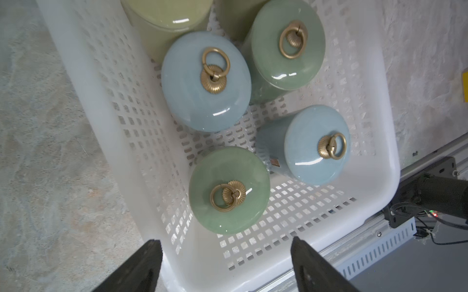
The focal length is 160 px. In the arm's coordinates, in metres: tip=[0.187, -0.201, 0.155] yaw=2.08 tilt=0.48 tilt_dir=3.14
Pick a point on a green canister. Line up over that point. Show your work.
Green canister: at (229, 179)
Going straight down, the gripper lands at: (214, 209)
Gap right in the picture ≈ 0.014 m
Gap up in the picture ≈ 0.023 m
Picture right, in the arm's axes = (cos(yaw), sin(yaw)) = (cos(2.08), sin(2.08)) = (-0.487, 0.873)
Picture up, in the arm's axes = (-sin(yaw), cos(yaw)) = (-0.873, -0.487)
Move = gap right * picture right + gap up * picture up = 0.014 * (-0.487, 0.873) + 0.023 * (-0.873, -0.487) = (-0.027, 0.001) m
Goal = tip + move = (0.187, -0.201) + (-0.027, 0.001) = (0.160, -0.200) m
Length of the move = sqrt((-0.027)^2 + 0.001^2) = 0.027 m
Lined up already (within 0.02 m)? 0.027 >= 0.02, so no
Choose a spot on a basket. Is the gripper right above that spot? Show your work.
Basket: at (150, 150)
Going straight down, the gripper lands at: (214, 209)
Gap right in the picture ≈ -0.056 m
Gap up in the picture ≈ 0.048 m
Picture right, in the arm's axes = (cos(yaw), sin(yaw)) = (cos(2.08), sin(2.08)) = (-0.487, 0.873)
Picture up, in the arm's axes = (-sin(yaw), cos(yaw)) = (-0.873, -0.487)
Move = gap right * picture right + gap up * picture up = -0.056 * (-0.487, 0.873) + 0.048 * (-0.873, -0.487) = (-0.015, -0.072) m
Goal = tip + move = (0.187, -0.201) + (-0.015, -0.072) = (0.172, -0.273) m
Length of the move = sqrt((-0.015)^2 + (-0.072)^2) = 0.074 m
Lined up (within 0.02 m)? 0.074 >= 0.02, so no
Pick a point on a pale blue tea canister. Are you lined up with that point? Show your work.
Pale blue tea canister: at (303, 142)
Going straight down, the gripper lands at: (214, 209)
Gap right in the picture ≈ 0.093 m
Gap up in the picture ≈ 0.054 m
Picture right, in the arm's axes = (cos(yaw), sin(yaw)) = (cos(2.08), sin(2.08)) = (-0.487, 0.873)
Picture up, in the arm's axes = (-sin(yaw), cos(yaw)) = (-0.873, -0.487)
Move = gap right * picture right + gap up * picture up = 0.093 * (-0.487, 0.873) + 0.054 * (-0.873, -0.487) = (-0.092, 0.055) m
Goal = tip + move = (0.187, -0.201) + (-0.092, 0.055) = (0.095, -0.146) m
Length of the move = sqrt((-0.092)^2 + 0.055^2) = 0.107 m
Lined up (within 0.02 m)? 0.107 >= 0.02, so no
